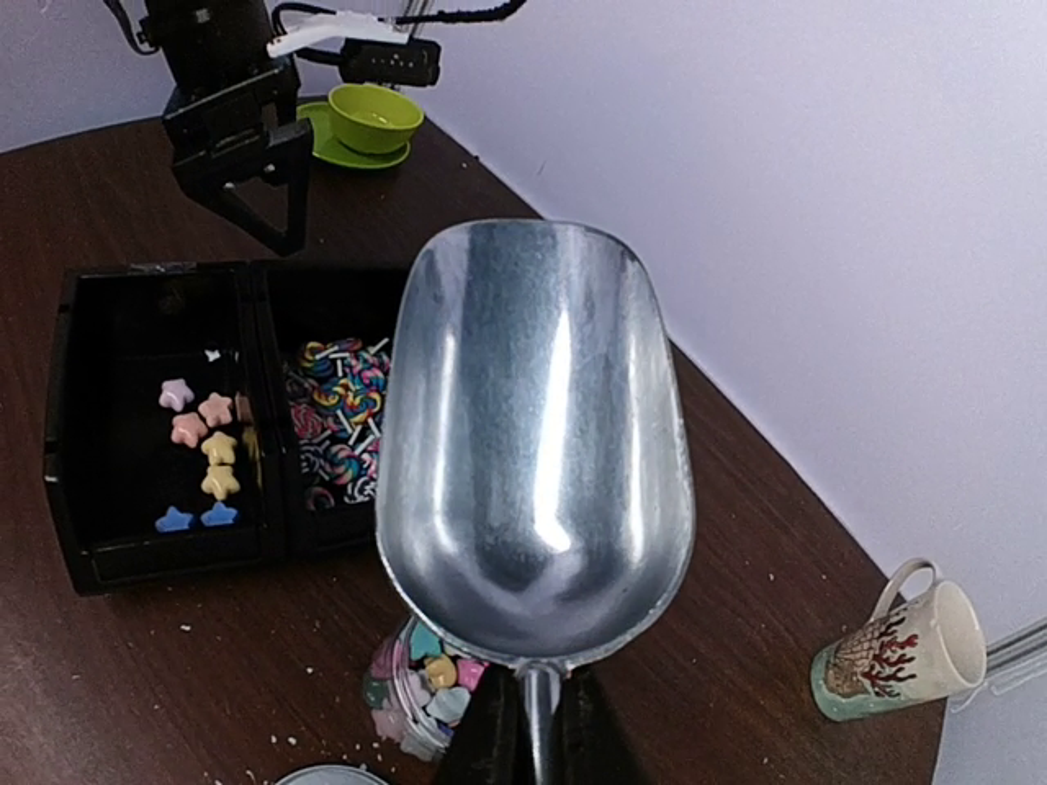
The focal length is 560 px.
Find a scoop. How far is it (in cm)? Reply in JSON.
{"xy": [532, 442], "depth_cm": 10.8}
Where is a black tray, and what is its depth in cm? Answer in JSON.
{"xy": [164, 561], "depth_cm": 22.5}
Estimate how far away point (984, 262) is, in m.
0.40
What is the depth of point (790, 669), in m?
0.40
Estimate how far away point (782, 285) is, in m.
0.54
